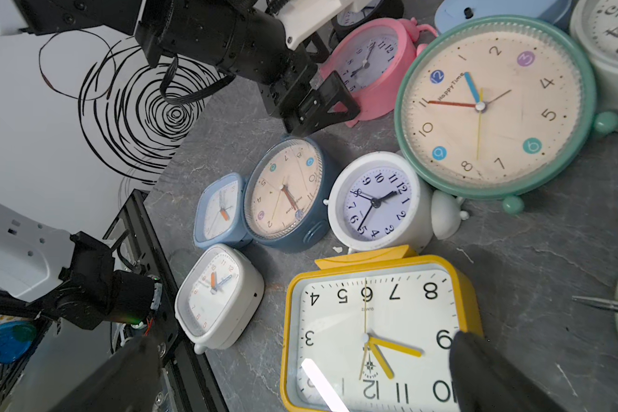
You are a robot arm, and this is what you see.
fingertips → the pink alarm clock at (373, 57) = 31 cm.
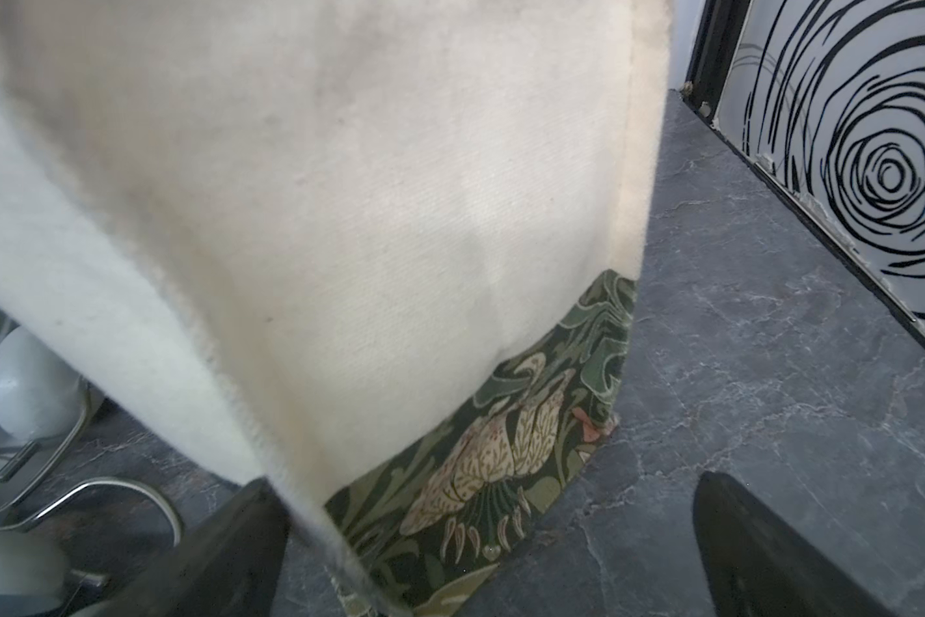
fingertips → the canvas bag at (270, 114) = 8 cm.
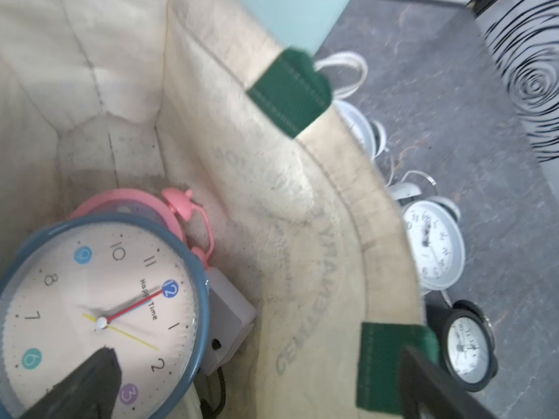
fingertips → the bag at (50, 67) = 22 cm.
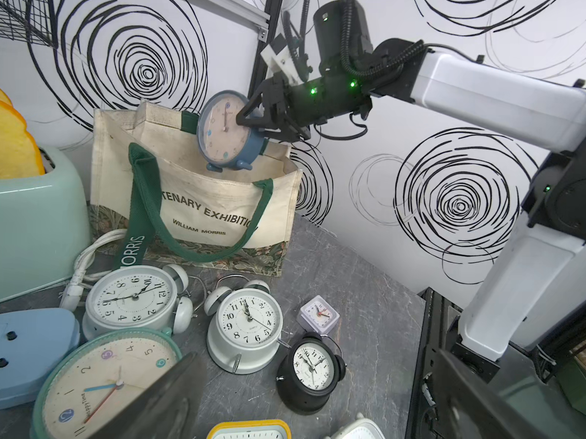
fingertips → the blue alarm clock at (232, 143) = 41 cm.
